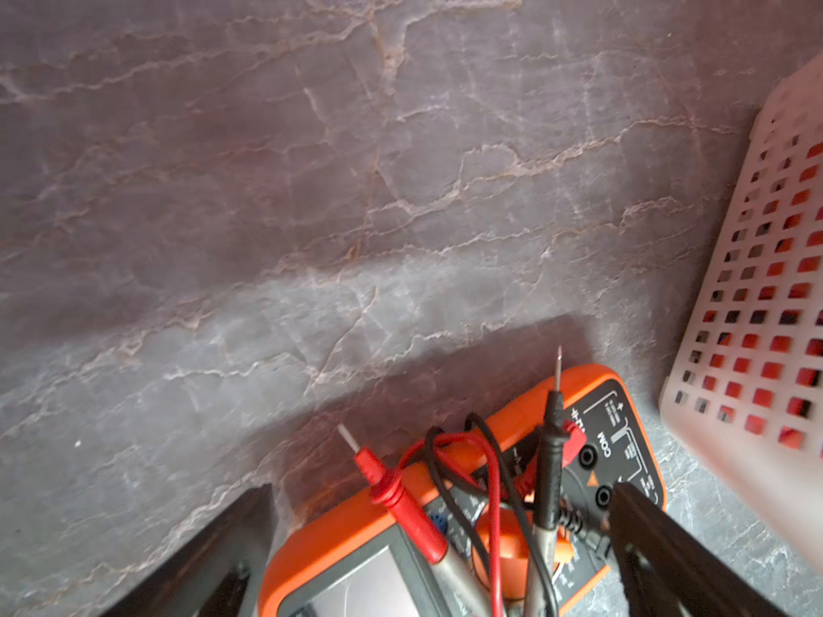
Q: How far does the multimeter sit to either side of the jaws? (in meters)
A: 0.032 to the left
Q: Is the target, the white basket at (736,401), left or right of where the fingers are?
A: right
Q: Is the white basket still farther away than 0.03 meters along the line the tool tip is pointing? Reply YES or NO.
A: YES
